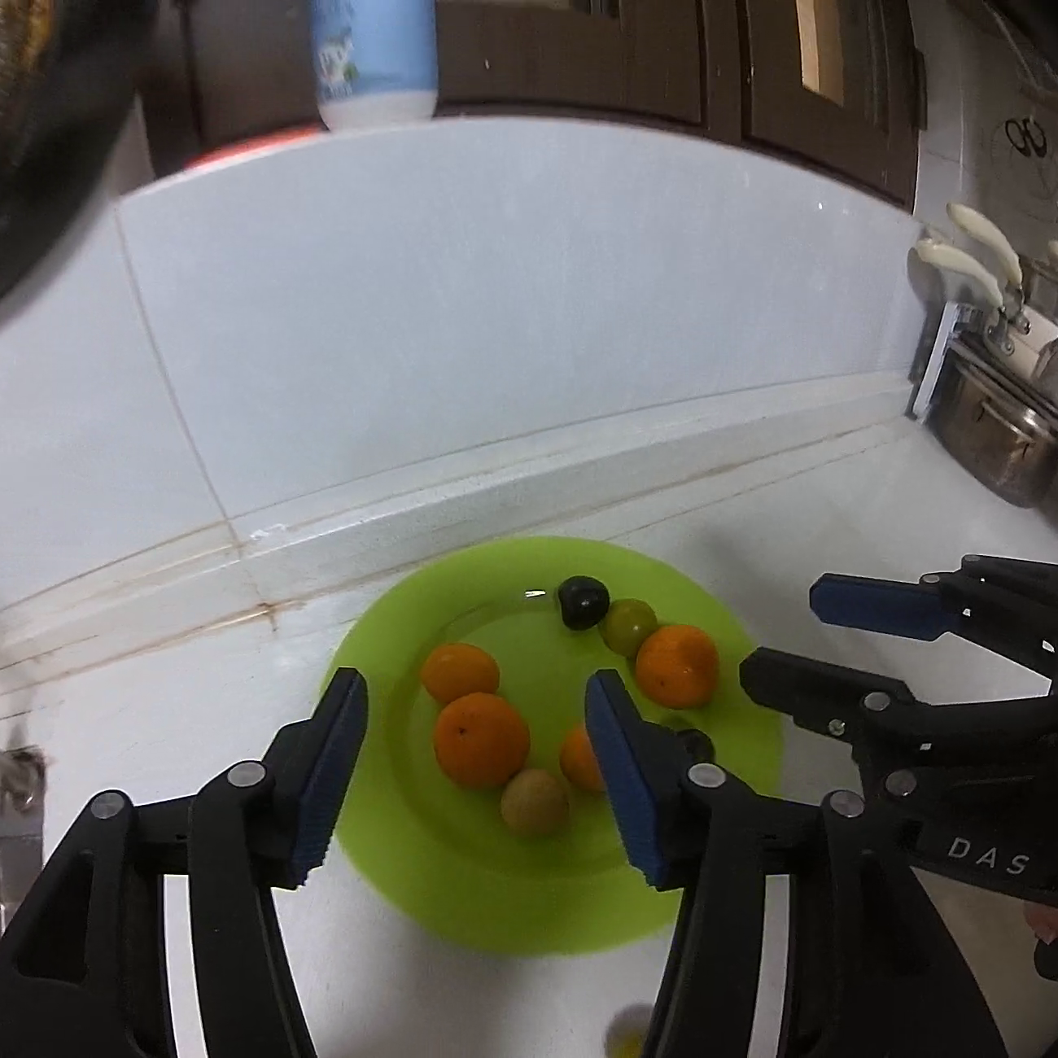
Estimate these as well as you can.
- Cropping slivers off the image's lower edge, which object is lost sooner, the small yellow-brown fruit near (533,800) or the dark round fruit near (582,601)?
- The small yellow-brown fruit.
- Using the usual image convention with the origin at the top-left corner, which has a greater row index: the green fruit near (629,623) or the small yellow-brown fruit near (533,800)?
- The small yellow-brown fruit.
